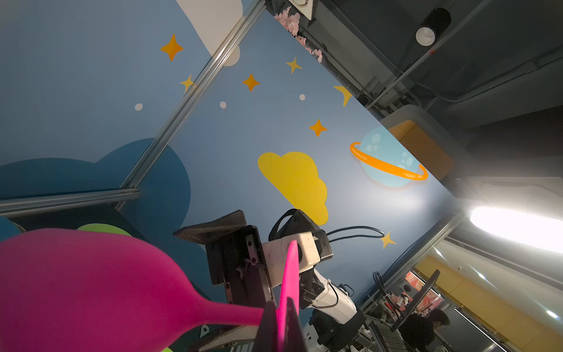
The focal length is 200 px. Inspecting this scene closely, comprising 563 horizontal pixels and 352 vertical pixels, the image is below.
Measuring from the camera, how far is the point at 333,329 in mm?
483

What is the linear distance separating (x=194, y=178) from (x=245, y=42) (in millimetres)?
522

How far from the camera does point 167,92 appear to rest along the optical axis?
663 mm

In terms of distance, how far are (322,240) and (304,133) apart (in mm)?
605

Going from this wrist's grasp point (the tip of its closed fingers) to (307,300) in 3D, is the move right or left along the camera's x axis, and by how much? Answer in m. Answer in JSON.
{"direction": "right", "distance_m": 0.050}

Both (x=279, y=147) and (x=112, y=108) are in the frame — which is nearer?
(x=112, y=108)

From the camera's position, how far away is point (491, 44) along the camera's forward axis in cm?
196.7

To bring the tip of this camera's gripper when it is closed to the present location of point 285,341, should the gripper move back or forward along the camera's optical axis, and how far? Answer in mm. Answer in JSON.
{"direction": "back", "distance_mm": 26}

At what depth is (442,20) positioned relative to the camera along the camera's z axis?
1442mm

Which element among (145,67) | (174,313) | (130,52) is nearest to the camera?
(174,313)

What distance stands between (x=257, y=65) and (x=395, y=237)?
816 millimetres

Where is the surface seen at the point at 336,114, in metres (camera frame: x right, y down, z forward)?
(0.224, -0.285, 0.744)

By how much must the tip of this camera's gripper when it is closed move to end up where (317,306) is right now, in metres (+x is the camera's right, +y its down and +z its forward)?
(0.084, 0.160, 0.311)

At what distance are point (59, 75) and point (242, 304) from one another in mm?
562

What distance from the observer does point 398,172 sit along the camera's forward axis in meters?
0.75

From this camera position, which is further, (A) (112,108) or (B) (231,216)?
(A) (112,108)

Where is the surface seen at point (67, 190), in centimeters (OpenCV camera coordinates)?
(-64.6, -1.9, 60.9)

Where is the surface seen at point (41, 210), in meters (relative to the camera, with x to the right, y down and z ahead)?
(-0.620, 0.033, 0.520)

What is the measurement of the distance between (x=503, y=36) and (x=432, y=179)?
2.30 meters

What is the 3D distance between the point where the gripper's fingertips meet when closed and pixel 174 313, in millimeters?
51

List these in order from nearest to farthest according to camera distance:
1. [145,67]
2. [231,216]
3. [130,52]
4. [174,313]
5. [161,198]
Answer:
[174,313], [231,216], [130,52], [145,67], [161,198]

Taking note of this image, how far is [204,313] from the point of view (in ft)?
0.35

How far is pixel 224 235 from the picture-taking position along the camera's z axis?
0.24m

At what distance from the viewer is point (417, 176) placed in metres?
0.75

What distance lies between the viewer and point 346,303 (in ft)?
1.55

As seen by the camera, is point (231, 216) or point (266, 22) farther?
point (266, 22)

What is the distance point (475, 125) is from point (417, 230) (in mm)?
2331
